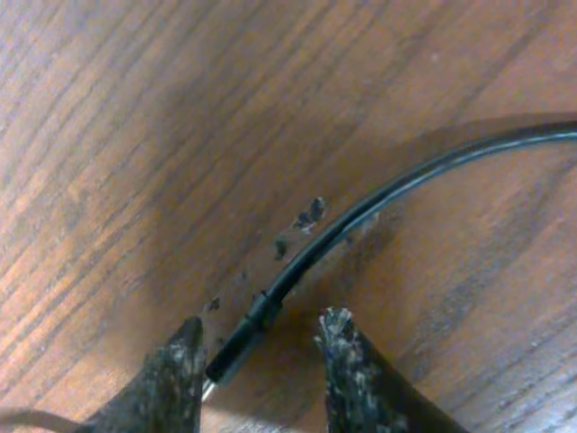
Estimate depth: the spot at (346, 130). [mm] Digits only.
103
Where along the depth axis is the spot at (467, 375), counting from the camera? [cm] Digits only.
9.7
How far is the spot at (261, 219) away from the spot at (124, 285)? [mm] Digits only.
47
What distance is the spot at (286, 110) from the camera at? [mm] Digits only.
106
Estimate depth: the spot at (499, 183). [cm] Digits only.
9.6
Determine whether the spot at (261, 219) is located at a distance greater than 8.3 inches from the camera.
No.
